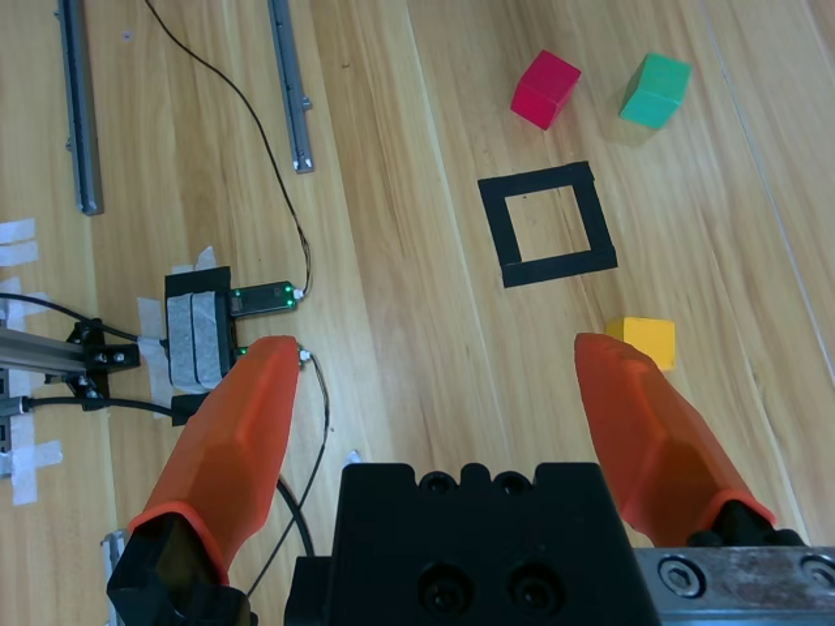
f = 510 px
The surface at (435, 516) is 0.345 m above the table.
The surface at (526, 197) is 0.000 m above the table.
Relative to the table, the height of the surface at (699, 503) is 0.324 m.
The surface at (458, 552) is 0.350 m above the table.
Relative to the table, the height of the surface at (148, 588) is 0.343 m.
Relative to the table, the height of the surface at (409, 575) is 0.352 m.
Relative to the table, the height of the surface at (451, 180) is 0.000 m.
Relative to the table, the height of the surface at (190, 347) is 0.017 m.
